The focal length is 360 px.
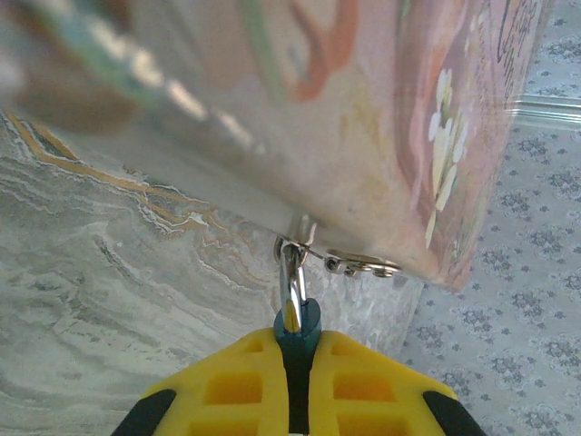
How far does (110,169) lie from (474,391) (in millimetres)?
691

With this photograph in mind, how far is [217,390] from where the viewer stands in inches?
2.66

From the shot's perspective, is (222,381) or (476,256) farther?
(476,256)

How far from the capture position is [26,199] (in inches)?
3.46

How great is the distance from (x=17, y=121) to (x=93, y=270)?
1.83 inches

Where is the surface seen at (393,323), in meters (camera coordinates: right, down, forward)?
(0.138, 0.147, 0.497)

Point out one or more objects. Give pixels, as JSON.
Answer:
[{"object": "pink illustrated box", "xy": [363, 118]}]

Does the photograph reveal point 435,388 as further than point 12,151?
No

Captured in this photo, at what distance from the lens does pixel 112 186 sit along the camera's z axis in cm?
10.6

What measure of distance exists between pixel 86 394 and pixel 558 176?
2.551 feet

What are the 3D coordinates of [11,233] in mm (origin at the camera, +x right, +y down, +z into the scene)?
(-70, 4, 87)

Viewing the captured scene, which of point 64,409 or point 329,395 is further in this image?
point 64,409

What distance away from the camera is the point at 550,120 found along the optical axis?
0.67 m

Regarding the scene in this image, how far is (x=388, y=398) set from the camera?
0.208 ft

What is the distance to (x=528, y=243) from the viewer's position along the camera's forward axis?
63.6cm

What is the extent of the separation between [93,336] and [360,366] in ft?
0.29

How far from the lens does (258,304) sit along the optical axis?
0.19 m

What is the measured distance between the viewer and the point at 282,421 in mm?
54
